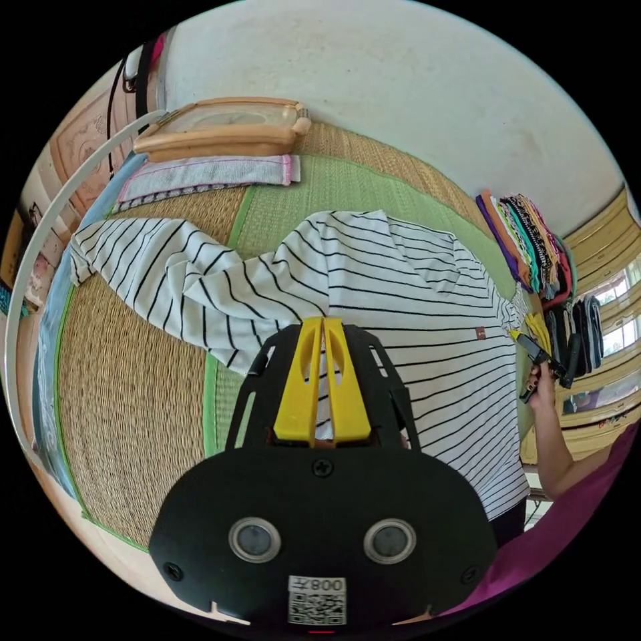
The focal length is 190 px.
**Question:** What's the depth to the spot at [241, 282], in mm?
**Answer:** Depth: 272 millimeters.

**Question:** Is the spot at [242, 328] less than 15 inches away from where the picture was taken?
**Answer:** Yes.

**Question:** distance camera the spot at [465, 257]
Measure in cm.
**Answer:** I'd estimate 52.6 centimeters.

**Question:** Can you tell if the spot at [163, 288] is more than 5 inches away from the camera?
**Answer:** Yes.

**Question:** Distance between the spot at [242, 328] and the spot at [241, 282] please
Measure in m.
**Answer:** 0.072 meters

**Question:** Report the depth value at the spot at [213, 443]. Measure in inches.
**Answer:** Its depth is about 8.3 inches.

